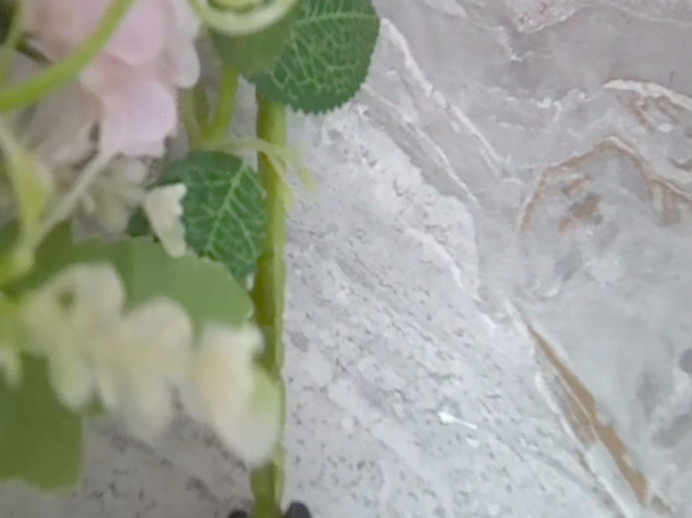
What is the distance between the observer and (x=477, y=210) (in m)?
0.14

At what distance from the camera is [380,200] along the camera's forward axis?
128mm

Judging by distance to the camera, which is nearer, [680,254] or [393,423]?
[393,423]

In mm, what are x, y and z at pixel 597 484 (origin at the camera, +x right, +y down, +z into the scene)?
(58, 49, 142)

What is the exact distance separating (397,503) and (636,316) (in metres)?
0.08

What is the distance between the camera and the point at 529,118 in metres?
0.15

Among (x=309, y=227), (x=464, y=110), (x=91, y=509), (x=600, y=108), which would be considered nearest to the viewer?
(x=91, y=509)

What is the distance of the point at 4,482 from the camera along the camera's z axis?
0.283ft

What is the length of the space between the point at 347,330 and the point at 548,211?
0.07 meters

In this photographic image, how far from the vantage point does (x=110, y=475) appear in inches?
3.70

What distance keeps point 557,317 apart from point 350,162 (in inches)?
2.52

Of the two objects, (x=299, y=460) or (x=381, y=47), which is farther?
(x=381, y=47)

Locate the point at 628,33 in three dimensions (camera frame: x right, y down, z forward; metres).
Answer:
(0.084, -0.065, 0.176)

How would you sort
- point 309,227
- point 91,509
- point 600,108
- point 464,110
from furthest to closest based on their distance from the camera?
point 600,108, point 464,110, point 309,227, point 91,509

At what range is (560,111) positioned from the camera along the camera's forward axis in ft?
0.52

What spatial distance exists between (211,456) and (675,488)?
119 millimetres

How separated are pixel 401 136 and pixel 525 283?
4.6 cm

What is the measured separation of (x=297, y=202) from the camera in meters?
0.12

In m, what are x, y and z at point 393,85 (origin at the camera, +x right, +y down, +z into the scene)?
(0.011, -0.040, 0.136)

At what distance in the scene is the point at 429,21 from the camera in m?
0.14

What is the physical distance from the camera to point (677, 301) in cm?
16.5

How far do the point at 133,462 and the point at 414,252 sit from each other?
0.07m

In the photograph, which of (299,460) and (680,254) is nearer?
(299,460)
